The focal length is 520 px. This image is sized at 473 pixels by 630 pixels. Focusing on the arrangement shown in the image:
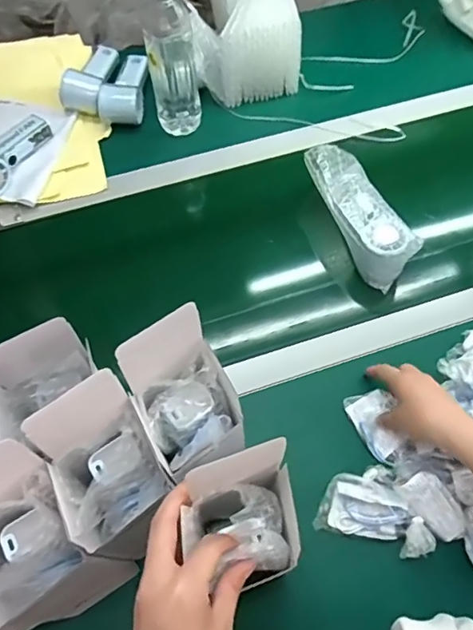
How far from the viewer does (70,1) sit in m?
1.451

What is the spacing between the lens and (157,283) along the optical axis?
1055mm

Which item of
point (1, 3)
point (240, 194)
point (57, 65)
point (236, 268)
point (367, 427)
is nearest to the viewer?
point (367, 427)

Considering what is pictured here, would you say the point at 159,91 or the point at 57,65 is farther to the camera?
the point at 57,65

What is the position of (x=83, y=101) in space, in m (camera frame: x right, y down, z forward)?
(-0.238, -0.331, 0.809)

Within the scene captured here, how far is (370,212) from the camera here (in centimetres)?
65.6

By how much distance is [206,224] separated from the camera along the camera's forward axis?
102.1cm

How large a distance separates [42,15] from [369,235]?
52.08 inches

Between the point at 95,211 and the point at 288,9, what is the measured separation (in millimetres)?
470

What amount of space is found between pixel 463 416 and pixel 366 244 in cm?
24.7

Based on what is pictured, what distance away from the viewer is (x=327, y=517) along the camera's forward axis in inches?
20.69

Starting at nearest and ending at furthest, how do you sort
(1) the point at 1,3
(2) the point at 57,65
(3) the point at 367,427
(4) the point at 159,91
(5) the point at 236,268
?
(3) the point at 367,427
(4) the point at 159,91
(2) the point at 57,65
(5) the point at 236,268
(1) the point at 1,3

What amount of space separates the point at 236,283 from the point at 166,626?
858 millimetres

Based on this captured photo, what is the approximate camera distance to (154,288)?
1.058m

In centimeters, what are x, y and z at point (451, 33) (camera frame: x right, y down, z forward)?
(37.2, -48.8, 89.6)

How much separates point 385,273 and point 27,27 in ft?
4.995

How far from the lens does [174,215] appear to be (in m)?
0.996

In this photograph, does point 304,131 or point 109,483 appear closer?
point 109,483

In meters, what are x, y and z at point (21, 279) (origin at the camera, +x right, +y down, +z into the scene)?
(-0.390, -0.065, 0.943)

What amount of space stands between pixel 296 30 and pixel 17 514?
726mm

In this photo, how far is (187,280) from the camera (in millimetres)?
1072

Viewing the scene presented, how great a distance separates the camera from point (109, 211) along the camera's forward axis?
38.31 inches

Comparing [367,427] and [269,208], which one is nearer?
[367,427]
